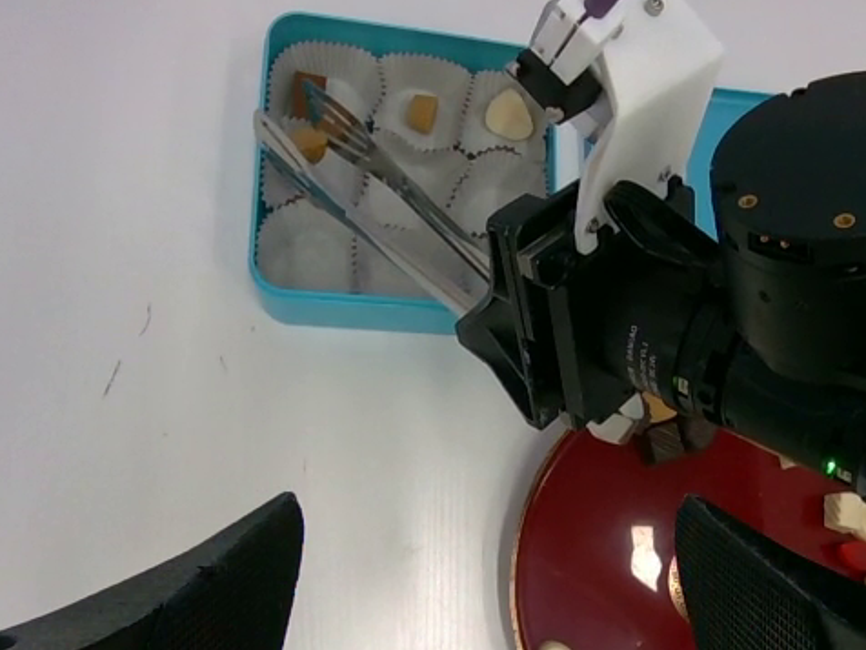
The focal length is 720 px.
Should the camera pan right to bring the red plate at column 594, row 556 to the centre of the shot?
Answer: yes
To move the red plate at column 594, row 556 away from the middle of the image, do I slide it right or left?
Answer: right
